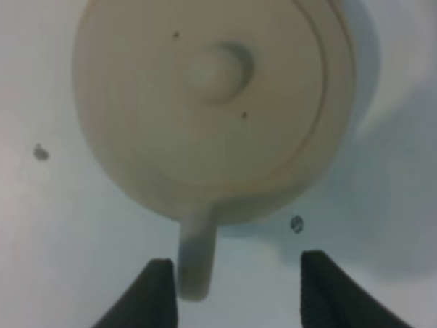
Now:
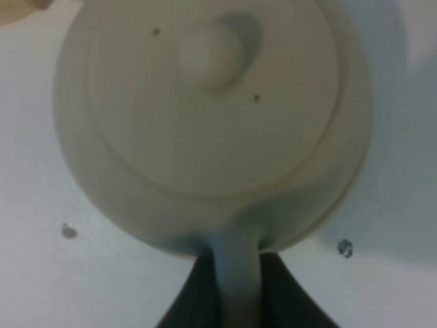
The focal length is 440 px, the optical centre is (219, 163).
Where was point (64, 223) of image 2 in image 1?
[38, 144]
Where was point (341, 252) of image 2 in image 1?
[292, 226]
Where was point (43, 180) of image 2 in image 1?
[27, 96]
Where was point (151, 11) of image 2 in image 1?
out of view
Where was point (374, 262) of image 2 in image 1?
[318, 240]
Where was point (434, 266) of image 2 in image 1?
[367, 254]
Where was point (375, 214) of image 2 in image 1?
[330, 199]
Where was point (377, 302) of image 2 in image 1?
hidden
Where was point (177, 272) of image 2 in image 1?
[139, 214]
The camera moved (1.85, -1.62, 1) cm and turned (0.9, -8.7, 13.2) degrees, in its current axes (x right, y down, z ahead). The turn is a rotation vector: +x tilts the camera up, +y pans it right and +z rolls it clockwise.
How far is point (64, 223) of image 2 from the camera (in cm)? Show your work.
Match in image 1: (38, 144)
Lens distortion: small
Without the rotation = (38, 144) rotated by (-0.9, 8.7, -13.2) degrees = (113, 184)
Disparity in x = 113 − 64 = 49 px
Pixels from centre = 113 − 219 = -106 px
Depth = (focal length × move right − pixels from centre × move ahead) ÷ disparity = (440 × 1.85 − (-106) × 1) ÷ 49 = (814 − (-106)) ÷ 49 = 920 ÷ 49 = 18.8 cm
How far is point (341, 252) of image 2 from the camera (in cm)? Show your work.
Match in image 1: (292, 226)
Lens distortion: small
Without the rotation = (292, 226) rotated by (-0.9, 8.7, -13.2) degrees = (377, 209)
Disparity in y = 209 − 252 = -43 px
Pixels from centre = 209 − 163 = 46 px
Depth = (focal length × move down − pixels from centre × move ahead) ÷ disparity = (440 × (-1.62) − 46 × 1) ÷ (-43) = (-712.8 − 46) ÷ (-43) = -758.8 ÷ (-43) = 17.6 cm
